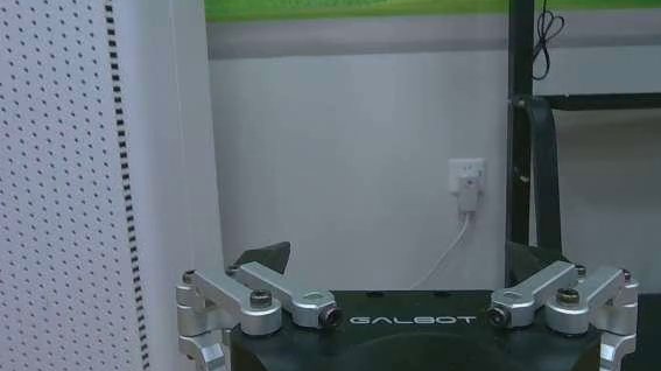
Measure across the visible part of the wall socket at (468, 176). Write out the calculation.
Real size ≈ 8.4 cm
Opposite edges: (449, 176), (484, 176)
Size in pixels = 484 − 449 = 35 px
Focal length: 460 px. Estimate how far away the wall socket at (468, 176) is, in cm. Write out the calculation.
Distance from the camera = focal length × real size ÷ size in pixels = 460 × 8.4 ÷ 35 = 110.4 cm
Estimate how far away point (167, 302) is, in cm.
62.6
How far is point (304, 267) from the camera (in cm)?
115.5
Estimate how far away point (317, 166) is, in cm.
111.5
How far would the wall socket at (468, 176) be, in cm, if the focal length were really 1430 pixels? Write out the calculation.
Distance from the camera = focal length × real size ÷ size in pixels = 1430 × 8.4 ÷ 35 = 343.2 cm
